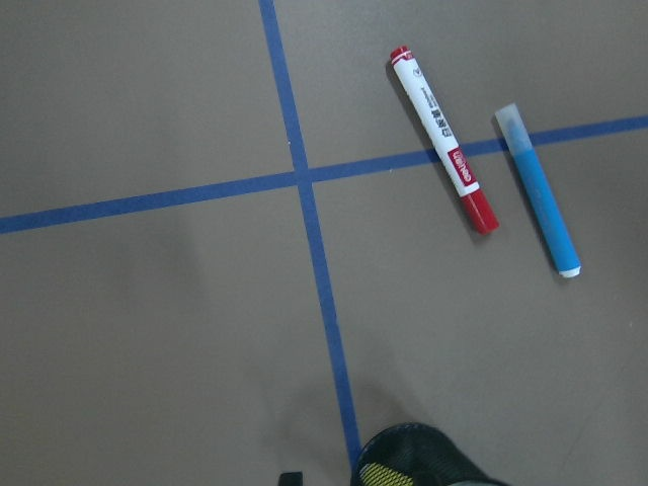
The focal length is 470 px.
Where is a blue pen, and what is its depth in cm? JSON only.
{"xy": [532, 174], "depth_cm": 33.7}
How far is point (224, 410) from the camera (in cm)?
31.1
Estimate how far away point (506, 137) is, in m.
0.342
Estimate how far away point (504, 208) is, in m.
0.347
